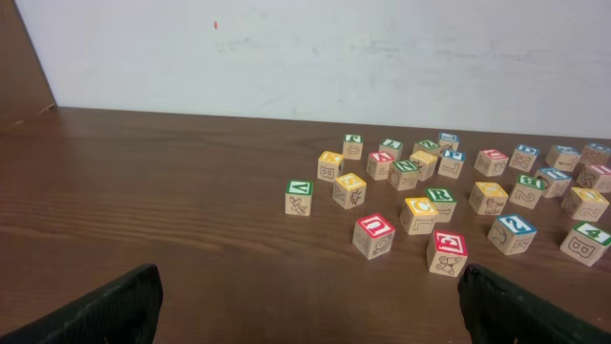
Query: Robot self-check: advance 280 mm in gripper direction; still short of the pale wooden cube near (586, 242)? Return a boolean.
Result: false
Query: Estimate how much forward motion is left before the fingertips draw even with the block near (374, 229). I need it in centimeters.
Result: 19 cm
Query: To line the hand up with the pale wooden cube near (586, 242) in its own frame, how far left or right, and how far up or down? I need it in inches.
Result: 11 in to the right; 5 in down
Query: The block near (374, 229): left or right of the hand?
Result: right
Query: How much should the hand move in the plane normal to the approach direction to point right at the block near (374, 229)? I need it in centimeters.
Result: 7 cm to the right; 12 cm down
